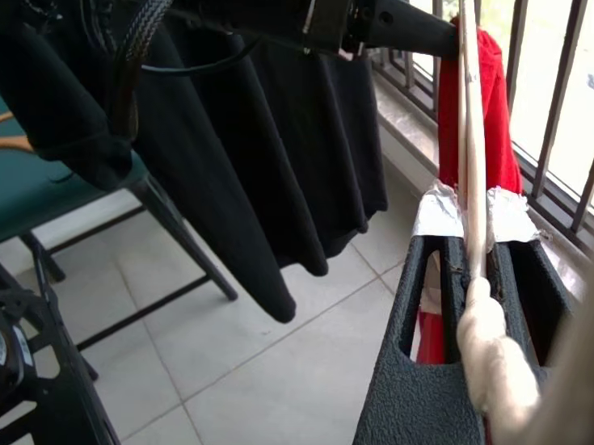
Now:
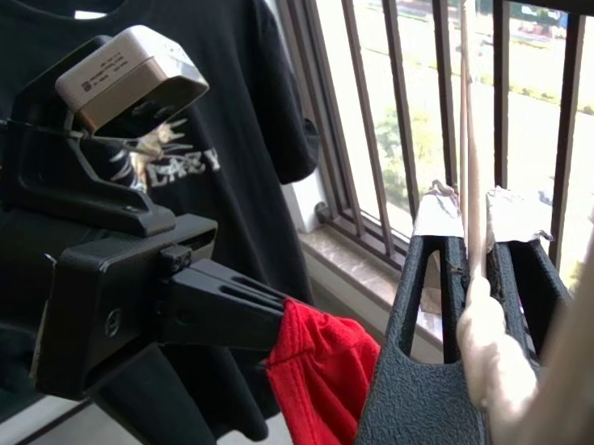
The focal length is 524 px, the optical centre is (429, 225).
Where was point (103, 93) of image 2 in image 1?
out of view
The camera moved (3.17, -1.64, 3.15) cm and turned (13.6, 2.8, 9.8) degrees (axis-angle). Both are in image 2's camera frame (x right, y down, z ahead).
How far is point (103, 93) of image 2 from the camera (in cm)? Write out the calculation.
In image 1: out of view, so can't triangulate
Depth ≈ 18.7 cm
